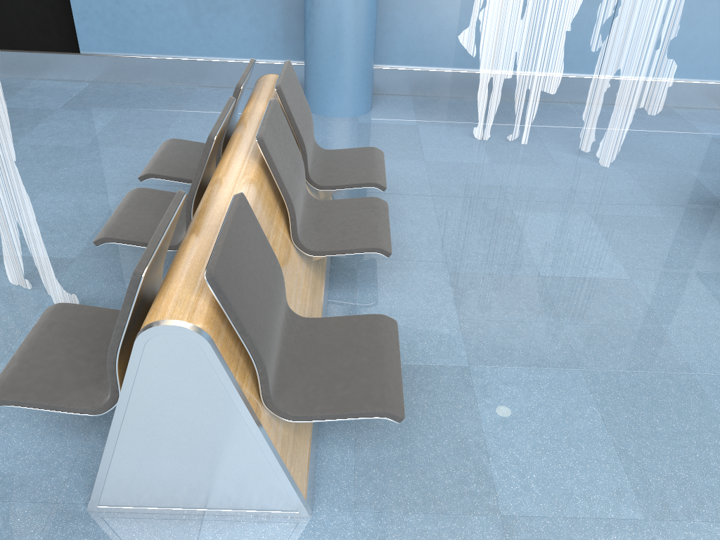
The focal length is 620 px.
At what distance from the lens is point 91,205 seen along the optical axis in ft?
12.4

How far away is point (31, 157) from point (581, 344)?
3757 millimetres

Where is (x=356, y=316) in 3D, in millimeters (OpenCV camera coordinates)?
(-12, 173, 2305)

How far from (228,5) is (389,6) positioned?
1.40m

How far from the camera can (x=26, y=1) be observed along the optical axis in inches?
225

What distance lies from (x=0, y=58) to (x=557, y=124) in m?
5.00

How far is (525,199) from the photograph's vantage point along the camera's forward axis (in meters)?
4.10

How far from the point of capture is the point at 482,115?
4.85 meters

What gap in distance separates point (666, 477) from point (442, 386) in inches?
34.6

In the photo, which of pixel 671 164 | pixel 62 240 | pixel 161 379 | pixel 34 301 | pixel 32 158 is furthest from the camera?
pixel 671 164

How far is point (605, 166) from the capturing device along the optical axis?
461cm

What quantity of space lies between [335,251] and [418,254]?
0.86 m

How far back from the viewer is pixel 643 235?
3755 millimetres

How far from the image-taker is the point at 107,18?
5.47 m

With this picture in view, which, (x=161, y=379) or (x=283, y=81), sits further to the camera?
(x=283, y=81)

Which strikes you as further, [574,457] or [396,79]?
[396,79]

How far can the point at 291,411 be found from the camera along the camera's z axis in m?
1.92

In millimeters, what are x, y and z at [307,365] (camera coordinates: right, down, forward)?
(-177, 321, 2103)

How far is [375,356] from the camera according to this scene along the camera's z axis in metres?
2.12

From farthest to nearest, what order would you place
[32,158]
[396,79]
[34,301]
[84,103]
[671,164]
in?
[396,79] → [84,103] → [671,164] → [32,158] → [34,301]

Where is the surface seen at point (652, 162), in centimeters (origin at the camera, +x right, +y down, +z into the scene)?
(222, -82, 473)

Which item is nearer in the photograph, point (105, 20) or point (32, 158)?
point (32, 158)

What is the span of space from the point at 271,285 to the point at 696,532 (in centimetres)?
163
